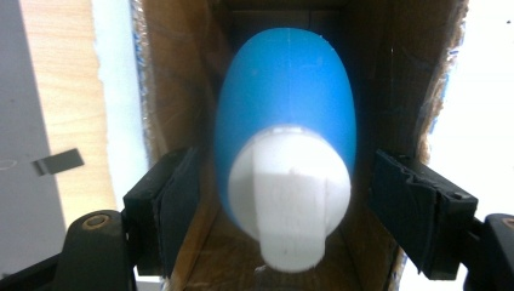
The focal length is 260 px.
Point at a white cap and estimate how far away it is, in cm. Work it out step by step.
Pixel: (290, 178)
Endpoints: (260, 243), (316, 134)
Span in pixels = √((316 − 260)² + (243 − 134)²) = 123 px
Real span ≈ 3.0 cm
Distance from the camera = focal length × real span / span in pixels = 260 × 3.0 / 123 = 6.3 cm
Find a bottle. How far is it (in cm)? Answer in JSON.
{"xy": [284, 130], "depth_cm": 6.7}
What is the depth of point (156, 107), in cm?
9.5
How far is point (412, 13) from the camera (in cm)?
10.1
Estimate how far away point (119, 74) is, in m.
0.250
